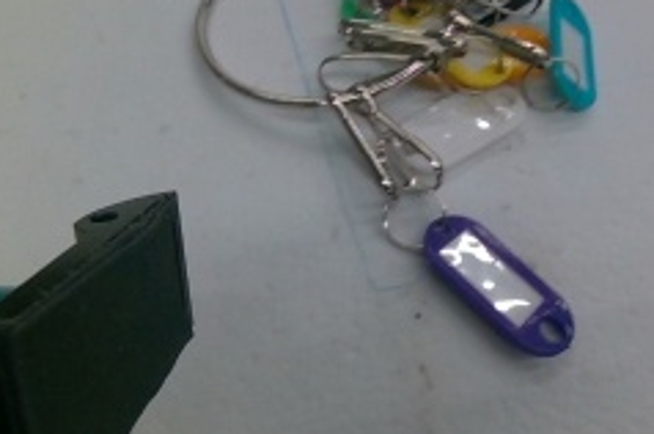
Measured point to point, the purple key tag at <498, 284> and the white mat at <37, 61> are 6.2 inches apart.
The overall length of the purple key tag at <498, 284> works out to 1.9 inches.
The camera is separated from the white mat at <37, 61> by 7.3 inches.
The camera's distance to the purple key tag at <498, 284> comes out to 6.4 inches.
